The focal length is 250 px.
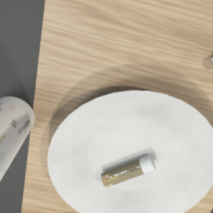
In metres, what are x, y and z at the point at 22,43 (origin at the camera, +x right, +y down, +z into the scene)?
(-0.082, -0.062, 0.249)

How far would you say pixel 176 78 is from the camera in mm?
255

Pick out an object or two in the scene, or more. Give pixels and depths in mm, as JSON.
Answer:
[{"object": "battery", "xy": [128, 171], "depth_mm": 290}, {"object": "plate", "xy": [127, 140], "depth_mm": 290}]

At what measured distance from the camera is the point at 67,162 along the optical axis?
29.6 cm

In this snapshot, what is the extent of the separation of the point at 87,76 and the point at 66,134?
2.65 inches

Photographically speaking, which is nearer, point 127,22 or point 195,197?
point 127,22

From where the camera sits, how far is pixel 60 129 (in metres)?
0.26

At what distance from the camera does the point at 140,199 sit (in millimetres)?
326

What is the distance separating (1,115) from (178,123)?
7.12 inches

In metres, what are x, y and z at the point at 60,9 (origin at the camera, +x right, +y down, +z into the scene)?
(-0.042, -0.089, 0.231)

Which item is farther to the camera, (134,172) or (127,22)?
(134,172)

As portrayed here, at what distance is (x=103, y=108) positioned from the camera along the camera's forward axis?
0.845 ft

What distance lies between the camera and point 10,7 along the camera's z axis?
0.23 metres

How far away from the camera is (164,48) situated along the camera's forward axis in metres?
0.24

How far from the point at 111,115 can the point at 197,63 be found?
0.10 metres

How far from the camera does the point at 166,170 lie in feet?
1.01

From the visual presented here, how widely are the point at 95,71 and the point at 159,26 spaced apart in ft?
0.25
